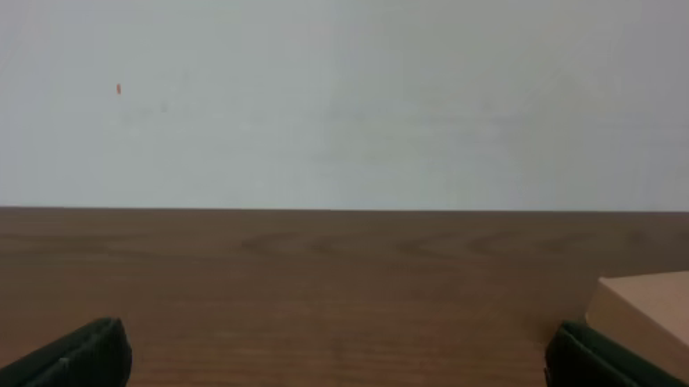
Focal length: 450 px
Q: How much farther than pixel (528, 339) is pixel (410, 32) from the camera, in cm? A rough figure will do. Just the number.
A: 15
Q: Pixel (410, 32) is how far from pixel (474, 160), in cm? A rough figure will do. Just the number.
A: 21
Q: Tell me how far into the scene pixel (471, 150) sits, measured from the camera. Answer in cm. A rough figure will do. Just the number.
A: 66
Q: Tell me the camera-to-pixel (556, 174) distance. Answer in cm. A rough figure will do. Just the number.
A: 70
